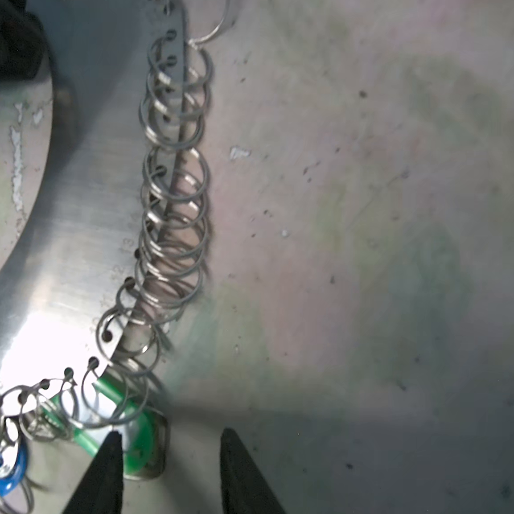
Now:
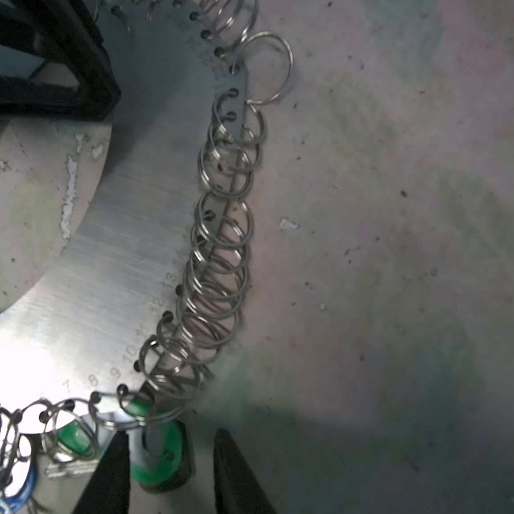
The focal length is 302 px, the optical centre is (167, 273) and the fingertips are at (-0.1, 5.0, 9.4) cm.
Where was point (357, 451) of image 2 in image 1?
[336, 378]
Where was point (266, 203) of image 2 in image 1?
[213, 135]
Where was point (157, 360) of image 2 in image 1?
[123, 329]
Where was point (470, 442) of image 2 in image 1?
[462, 352]
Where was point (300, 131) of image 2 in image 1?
[241, 50]
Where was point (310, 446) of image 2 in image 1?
[286, 380]
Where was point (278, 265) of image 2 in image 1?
[233, 198]
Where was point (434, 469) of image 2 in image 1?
[423, 385]
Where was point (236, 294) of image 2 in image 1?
[198, 247]
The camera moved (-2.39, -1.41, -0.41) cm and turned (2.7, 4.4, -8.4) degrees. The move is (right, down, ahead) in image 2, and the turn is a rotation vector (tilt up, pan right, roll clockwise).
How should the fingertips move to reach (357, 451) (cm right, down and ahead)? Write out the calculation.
Match in image 1: (336, 378)
Lens distortion: small
With the camera's turn undone = (336, 378) rotated by (-2.7, -4.4, 8.4) degrees = (292, 412)
Parallax in x = 292 - 357 = -65 px
Pixels from centre = 292 - 167 = 125 px
Depth = (focal length · move right - pixels from centre · move ahead) / parallax = (302 · (-2.39) - 125 · (-0.41)) / (-65) = (-721.78 - (-51.25)) / (-65) = -670.53 / (-65) = 10.3 cm
Right of the camera ≈ 6.5 cm
Down from the camera ≈ 5.7 cm
Offset = (right, down, depth) - fingertips = (6.5, 5.7, 10.3) - (-0.1, 5.0, 9.4) = (6.6, 0.7, 0.9) cm
Would the fingertips close on that exact spot? no
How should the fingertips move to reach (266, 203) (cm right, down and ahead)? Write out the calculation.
Match in image 1: (213, 135)
Lens distortion: small
With the camera's turn undone = (213, 135) rotated by (-2.7, -4.4, 8.4) degrees = (207, 159)
Parallax in x = 207 - 266 = -59 px
Pixels from centre = 207 - 167 = 40 px
Depth = (focal length · move right - pixels from centre · move ahead) / parallax = (302 · (-2.39) - 40 · (-0.41)) / (-59) = (-721.78 - (-16.4)) / (-59) = -705.38 / (-59) = 12.0 cm
Right of the camera ≈ 3.9 cm
Down from the camera ≈ -2.6 cm
Offset = (right, down, depth) - fingertips = (3.9, -2.6, 12.0) - (-0.1, 5.0, 9.4) = (4.0, -7.6, 2.6) cm
Would the fingertips close on that exact spot? no
